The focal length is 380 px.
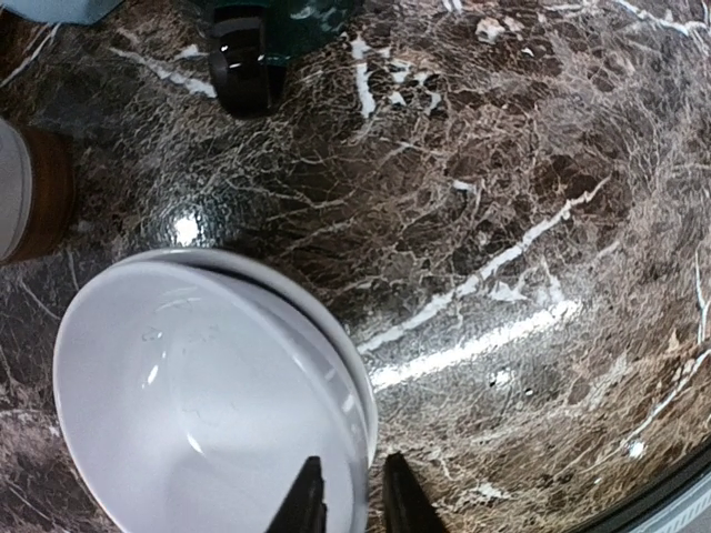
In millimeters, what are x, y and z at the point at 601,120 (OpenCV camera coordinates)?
(136, -78, 161)

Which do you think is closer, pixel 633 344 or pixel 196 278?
pixel 196 278

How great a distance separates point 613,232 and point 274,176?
0.578ft

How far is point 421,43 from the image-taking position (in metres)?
0.153

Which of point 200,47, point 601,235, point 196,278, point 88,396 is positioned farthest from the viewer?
point 601,235

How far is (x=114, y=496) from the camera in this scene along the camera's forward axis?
0.105m

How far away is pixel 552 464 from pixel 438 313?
0.436ft

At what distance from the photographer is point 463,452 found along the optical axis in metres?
0.184

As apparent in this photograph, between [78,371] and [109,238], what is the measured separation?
0.255ft

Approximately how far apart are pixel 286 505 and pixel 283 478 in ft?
0.206

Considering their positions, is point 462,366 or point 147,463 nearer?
point 147,463

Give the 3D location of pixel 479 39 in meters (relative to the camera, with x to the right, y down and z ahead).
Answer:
(0.064, -0.110, 0.153)

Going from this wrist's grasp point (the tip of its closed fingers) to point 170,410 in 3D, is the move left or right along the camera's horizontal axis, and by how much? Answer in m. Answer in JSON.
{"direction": "left", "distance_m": 0.069}

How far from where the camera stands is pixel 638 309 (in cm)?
17.8

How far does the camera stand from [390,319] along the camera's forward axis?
171 mm

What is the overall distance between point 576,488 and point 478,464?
0.295ft

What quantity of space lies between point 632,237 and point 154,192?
0.814 ft

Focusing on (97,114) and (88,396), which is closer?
(88,396)

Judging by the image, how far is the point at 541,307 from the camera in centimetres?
17.4

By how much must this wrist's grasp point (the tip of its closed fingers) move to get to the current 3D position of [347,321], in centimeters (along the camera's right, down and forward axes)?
(-0.2, -3.0, 7.8)

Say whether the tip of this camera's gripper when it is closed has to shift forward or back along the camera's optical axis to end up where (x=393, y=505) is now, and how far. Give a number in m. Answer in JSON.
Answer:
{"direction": "back", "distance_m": 0.020}

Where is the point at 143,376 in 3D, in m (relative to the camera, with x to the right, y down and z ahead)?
(-0.075, 0.041, 0.125)

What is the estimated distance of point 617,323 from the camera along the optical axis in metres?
0.178

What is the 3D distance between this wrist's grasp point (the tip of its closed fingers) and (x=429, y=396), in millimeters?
94

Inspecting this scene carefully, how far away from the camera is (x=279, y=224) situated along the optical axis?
0.533 ft

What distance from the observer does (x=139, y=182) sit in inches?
6.15

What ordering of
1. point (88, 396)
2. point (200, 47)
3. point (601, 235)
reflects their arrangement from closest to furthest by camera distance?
point (88, 396) → point (200, 47) → point (601, 235)
